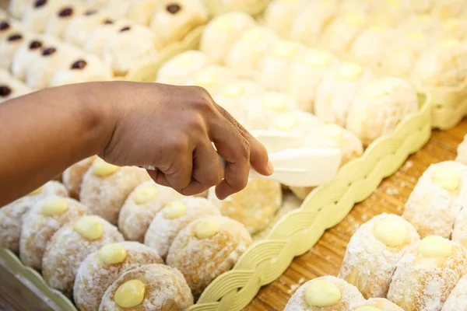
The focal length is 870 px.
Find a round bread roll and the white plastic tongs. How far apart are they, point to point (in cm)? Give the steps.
Round bread roll: pixel (208, 249), depth ~ 68.4 cm
White plastic tongs: pixel (294, 160), depth ~ 69.5 cm
Gap across the image ~ 9.9 cm
Depth gap = 69.5 - 68.4 = 1.1 cm
Straight-line distance = sqrt(gap across the image**2 + depth gap**2) = sqrt(9.9**2 + 1.1**2) = 10.0 cm
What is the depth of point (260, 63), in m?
0.923
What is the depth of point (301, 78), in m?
0.864
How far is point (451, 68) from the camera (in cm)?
84.2
